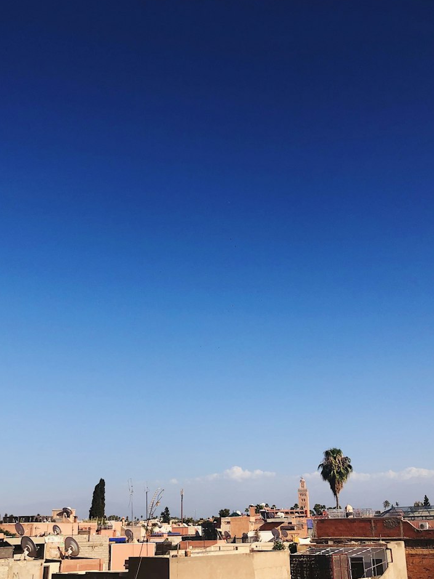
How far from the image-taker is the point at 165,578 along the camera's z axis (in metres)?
21.3

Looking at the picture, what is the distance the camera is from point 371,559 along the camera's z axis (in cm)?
3292

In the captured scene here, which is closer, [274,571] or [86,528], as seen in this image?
[274,571]

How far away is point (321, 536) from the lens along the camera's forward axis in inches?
1923

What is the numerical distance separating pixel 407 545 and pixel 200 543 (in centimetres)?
1508

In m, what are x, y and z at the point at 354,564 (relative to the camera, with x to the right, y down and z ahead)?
(7.19, 14.40, 31.67)

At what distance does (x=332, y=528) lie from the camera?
48.7m

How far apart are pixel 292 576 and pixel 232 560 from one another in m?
8.04

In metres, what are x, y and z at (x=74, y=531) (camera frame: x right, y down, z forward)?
(-12.60, 21.56, 54.15)

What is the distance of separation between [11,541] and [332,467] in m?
44.0

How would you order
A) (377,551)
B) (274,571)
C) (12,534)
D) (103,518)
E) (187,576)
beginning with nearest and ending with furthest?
(187,576)
(274,571)
(377,551)
(12,534)
(103,518)

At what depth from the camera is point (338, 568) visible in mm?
29970

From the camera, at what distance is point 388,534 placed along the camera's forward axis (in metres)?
45.7

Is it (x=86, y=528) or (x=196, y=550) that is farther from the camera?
(x=86, y=528)

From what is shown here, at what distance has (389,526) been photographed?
4593 centimetres

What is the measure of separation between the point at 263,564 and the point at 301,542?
23.0 m

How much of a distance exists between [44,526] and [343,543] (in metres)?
27.5

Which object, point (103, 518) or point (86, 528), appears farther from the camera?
point (103, 518)

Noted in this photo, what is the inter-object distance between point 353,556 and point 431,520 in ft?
66.6

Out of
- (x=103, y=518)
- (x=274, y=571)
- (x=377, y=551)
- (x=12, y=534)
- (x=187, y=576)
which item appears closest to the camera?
(x=187, y=576)

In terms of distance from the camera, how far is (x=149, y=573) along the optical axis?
22.0 meters

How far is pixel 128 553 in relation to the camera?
3742 cm

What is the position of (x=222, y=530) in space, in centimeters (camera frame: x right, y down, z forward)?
(63, 2642, 6655)
